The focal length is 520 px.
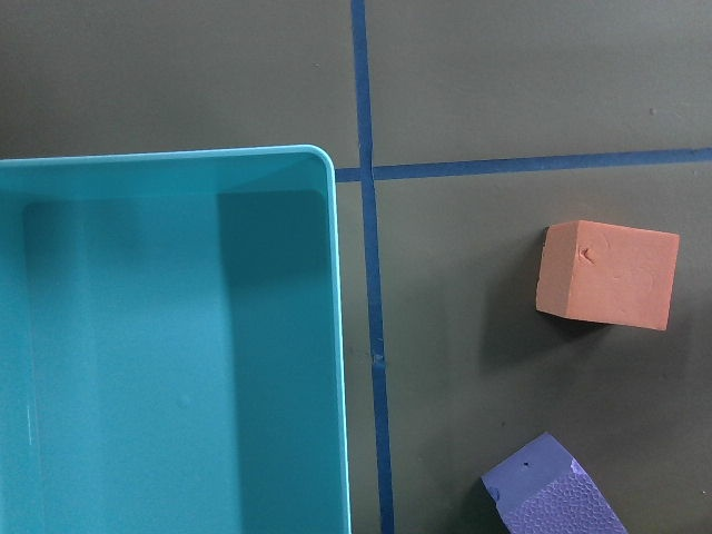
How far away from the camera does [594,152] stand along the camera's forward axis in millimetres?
372

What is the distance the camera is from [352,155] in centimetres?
37.2

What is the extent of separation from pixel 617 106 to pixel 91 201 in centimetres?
38.5

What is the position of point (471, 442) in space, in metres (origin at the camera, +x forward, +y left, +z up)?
(0.380, -0.084, -0.126)

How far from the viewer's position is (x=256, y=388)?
1.239ft

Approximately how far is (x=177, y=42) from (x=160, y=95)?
3.9 cm

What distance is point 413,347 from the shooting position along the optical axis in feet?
1.239

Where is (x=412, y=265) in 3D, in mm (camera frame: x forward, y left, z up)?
(375, -40, 3)

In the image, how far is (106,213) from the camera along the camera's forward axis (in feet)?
1.222

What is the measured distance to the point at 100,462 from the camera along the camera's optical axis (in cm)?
37.9

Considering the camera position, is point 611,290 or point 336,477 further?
point 336,477

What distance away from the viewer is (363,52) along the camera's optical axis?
37.0 cm

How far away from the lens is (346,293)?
37.6 centimetres

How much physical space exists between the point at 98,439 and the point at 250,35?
314 mm

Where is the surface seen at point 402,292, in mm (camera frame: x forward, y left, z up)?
(376, -33, -16)

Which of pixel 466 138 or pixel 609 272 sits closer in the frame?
pixel 609 272

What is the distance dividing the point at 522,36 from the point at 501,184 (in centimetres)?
10.6

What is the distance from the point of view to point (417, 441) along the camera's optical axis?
0.380 m

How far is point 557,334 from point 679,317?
3.52 inches

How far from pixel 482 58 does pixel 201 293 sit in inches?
10.34

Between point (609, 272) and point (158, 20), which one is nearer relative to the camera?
point (609, 272)
